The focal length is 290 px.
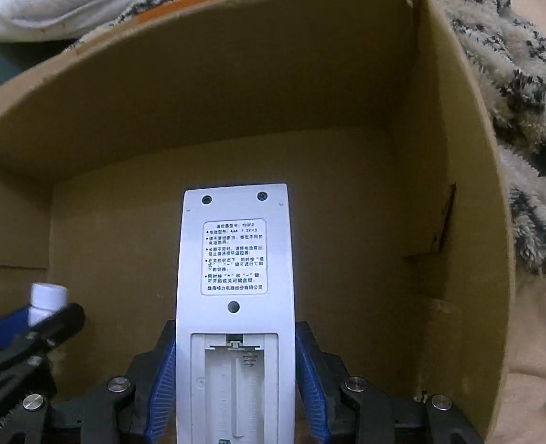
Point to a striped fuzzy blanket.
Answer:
(528, 91)

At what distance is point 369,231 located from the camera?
0.16 meters

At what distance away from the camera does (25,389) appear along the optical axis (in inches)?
2.67

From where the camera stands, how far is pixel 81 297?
0.622 feet

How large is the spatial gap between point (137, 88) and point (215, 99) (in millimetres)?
40

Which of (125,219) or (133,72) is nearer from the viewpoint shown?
(133,72)

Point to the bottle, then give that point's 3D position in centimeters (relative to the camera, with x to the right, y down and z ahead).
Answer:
[49,300], at (-13.3, 4.4, 13.4)

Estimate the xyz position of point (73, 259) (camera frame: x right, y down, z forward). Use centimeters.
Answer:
(-16.1, 2.7, 19.8)

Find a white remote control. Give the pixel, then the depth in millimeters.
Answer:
[235, 306], 103 millimeters

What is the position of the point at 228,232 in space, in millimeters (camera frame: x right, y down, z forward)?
(-17, 4, 113)

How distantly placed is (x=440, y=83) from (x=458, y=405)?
0.338 feet

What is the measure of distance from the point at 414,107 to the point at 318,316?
0.12 metres

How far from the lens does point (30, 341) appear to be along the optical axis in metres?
0.10

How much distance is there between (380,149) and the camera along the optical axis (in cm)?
16.5

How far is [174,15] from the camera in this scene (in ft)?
0.27

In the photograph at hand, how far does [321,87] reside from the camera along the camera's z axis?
0.13 m

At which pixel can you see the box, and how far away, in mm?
(240, 81), 126 mm

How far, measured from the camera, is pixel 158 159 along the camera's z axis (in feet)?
0.64

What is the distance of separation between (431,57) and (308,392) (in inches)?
4.72

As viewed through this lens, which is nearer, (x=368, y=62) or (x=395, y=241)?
(x=368, y=62)
